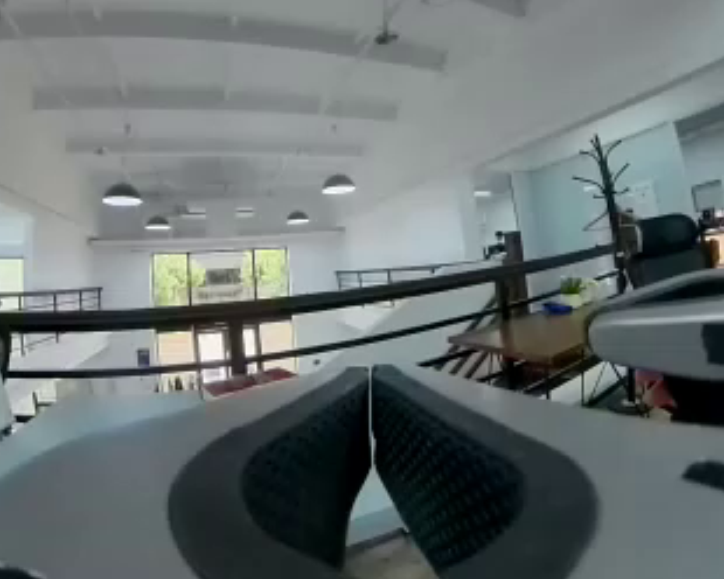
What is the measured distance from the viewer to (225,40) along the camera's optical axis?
9.941 feet

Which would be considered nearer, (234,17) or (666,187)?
(234,17)

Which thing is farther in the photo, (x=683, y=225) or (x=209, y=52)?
(x=209, y=52)

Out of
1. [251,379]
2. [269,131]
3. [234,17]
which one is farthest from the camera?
[269,131]

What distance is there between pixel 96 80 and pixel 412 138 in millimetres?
4753

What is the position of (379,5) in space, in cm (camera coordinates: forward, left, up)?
(296.6, -17.6, 300.8)

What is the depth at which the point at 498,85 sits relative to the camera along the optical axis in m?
3.685

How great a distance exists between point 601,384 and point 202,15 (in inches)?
193.11

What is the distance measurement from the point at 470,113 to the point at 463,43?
95.7cm

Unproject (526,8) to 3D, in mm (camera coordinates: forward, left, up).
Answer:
(2826, -1849, 3010)

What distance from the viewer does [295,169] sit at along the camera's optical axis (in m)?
6.565

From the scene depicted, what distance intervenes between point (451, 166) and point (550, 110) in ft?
5.531

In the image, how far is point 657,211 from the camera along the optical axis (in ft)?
12.273

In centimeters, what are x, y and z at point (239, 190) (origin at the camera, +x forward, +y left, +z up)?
(653.0, 244.2, 189.0)

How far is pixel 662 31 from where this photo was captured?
1930mm

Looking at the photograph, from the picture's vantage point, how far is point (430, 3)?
2.922 metres

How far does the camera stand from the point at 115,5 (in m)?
2.342

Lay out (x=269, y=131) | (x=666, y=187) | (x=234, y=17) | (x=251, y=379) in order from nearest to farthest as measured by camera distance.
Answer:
1. (x=251, y=379)
2. (x=234, y=17)
3. (x=666, y=187)
4. (x=269, y=131)

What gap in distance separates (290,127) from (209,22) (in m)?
2.609

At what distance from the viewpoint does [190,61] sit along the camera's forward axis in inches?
137.97

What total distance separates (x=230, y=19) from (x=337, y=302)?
3.490 metres

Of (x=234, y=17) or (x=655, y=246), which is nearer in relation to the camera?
(x=655, y=246)

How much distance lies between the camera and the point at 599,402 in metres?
2.119
